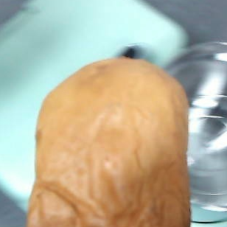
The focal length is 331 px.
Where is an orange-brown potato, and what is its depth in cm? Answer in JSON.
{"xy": [113, 204], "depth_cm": 7.9}
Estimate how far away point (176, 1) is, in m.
0.502
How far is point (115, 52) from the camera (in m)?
0.370
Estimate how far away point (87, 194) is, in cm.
8.0
